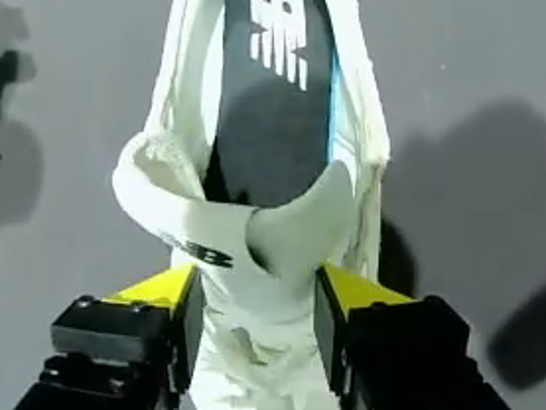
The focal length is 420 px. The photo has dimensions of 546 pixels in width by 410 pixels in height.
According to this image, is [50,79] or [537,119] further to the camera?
[50,79]

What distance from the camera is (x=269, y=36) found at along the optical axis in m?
0.190

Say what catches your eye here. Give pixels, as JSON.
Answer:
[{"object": "dark insole", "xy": [276, 89]}]

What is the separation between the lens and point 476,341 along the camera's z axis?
22.9 cm

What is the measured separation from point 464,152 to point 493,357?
134 mm

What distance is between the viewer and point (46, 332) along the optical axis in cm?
25.2

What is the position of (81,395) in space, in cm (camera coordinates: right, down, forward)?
(-3.7, 4.0, 7.1)

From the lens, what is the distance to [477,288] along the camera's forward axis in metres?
0.228

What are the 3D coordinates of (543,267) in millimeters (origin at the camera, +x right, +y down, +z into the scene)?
(169, 48, 224)

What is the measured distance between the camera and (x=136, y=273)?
0.244 metres

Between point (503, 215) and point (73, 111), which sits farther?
point (73, 111)

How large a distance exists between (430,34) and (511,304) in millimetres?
177

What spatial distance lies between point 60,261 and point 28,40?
158 millimetres

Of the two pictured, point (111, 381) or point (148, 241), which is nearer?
point (111, 381)

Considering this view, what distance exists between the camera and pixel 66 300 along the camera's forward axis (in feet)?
0.819

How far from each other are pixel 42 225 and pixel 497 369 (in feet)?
1.014

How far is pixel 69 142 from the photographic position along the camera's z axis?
246 millimetres

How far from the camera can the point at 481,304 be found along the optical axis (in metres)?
0.228
